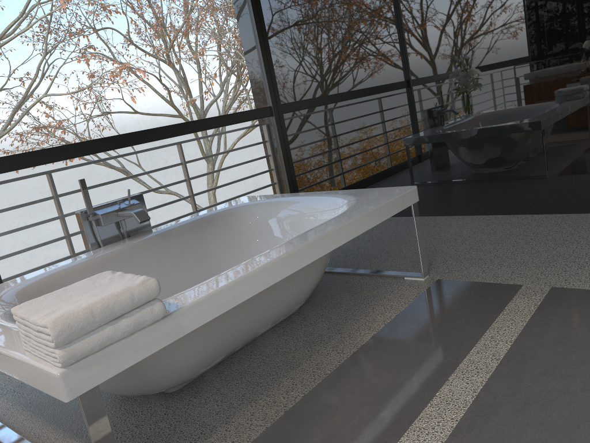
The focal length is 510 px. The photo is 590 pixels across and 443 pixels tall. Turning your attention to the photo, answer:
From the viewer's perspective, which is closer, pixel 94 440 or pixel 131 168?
pixel 94 440

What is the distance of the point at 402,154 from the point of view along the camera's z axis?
13.1 feet

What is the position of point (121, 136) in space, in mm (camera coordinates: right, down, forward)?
(-1191, -548, 3503)

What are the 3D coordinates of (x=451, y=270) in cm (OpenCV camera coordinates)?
(85, 30, 279)

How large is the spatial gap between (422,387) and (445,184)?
2.33 m

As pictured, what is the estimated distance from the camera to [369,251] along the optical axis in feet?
11.2

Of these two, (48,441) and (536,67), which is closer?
(48,441)

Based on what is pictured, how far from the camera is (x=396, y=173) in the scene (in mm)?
4075

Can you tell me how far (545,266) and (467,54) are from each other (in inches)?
63.8

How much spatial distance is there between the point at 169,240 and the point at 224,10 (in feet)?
63.6

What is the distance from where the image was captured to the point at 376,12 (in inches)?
150

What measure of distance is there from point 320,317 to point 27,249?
14.3ft

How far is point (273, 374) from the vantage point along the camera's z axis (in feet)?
6.80

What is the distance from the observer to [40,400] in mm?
2259

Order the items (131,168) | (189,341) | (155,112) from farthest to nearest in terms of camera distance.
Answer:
(155,112) → (131,168) → (189,341)

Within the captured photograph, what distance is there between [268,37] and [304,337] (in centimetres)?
304

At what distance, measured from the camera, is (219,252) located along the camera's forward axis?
304 cm

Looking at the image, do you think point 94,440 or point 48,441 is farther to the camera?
point 48,441

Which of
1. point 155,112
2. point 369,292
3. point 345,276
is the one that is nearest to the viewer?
point 369,292

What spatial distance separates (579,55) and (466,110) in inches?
29.8

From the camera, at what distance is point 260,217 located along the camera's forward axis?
3136 mm

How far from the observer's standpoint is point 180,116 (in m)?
17.0

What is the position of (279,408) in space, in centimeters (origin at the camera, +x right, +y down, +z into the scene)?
(-5, 68, 182)
